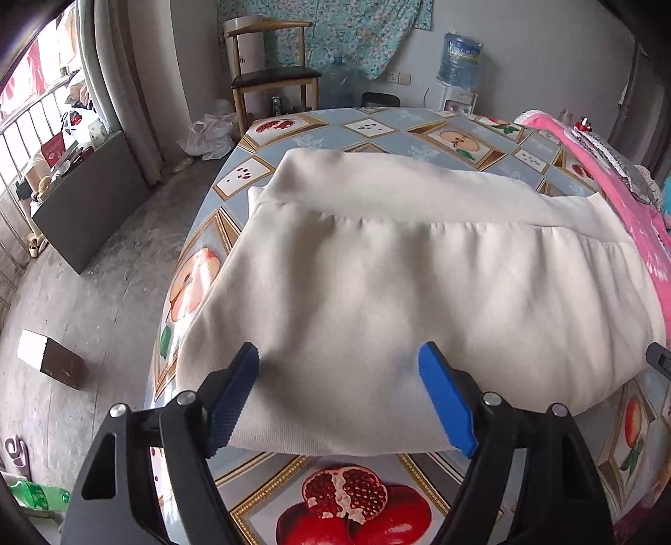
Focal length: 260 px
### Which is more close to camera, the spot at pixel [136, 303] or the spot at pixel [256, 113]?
The spot at pixel [136, 303]

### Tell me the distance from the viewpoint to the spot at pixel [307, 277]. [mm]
About 147 mm

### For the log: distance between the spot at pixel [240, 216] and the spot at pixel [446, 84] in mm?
About 1748 mm

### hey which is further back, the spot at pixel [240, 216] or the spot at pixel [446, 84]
The spot at pixel [446, 84]

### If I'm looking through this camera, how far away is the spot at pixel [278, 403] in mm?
About 103 mm

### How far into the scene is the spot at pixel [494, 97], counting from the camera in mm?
About 1285 mm

